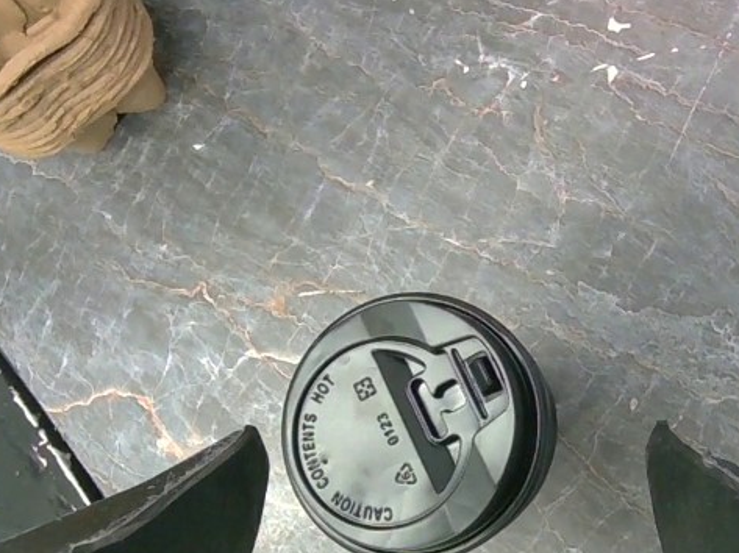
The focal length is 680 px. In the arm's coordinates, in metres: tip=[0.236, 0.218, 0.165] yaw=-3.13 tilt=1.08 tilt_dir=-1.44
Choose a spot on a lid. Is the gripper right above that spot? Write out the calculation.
Lid: pixel (417, 431)
Spot straight below the gripper: (494, 454)
Offset right in the picture ≈ -0.024 m
Offset up in the picture ≈ 0.007 m
Picture right, in the arm's axes = (cos(yaw), sin(yaw)) = (cos(-3.13), sin(-3.13)) = (-1.000, -0.012)
Picture up, in the arm's axes = (-sin(yaw), cos(yaw)) = (0.012, -1.000)
Move = offset right × picture right + offset up × picture up = -0.024 × (-1.000, -0.012) + 0.007 × (0.012, -1.000) = (0.024, -0.007) m
Goal = tip + move = (0.236, 0.218) + (0.024, -0.007) = (0.260, 0.211) m
Length of the move = √(0.024² + (-0.007)²) = 0.025 m
Lined up (within 0.02 m)? 0.025 ≥ 0.02, so no
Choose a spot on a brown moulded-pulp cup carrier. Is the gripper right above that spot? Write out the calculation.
Brown moulded-pulp cup carrier: pixel (25, 61)
Spot straight below the gripper: (494, 454)
Offset right in the picture ≈ -0.210 m
Offset up in the picture ≈ 0.174 m
Picture right, in the arm's axes = (cos(yaw), sin(yaw)) = (cos(-3.13), sin(-3.13)) = (-1.000, -0.012)
Picture up, in the arm's axes = (-sin(yaw), cos(yaw)) = (0.012, -1.000)
Move = offset right × picture right + offset up × picture up = -0.210 × (-1.000, -0.012) + 0.174 × (0.012, -1.000) = (0.212, -0.171) m
Goal = tip + move = (0.236, 0.218) + (0.212, -0.171) = (0.448, 0.047) m
Length of the move = √(0.212² + (-0.171)²) = 0.272 m
Lined up (within 0.02 m)? 0.272 ≥ 0.02, so no
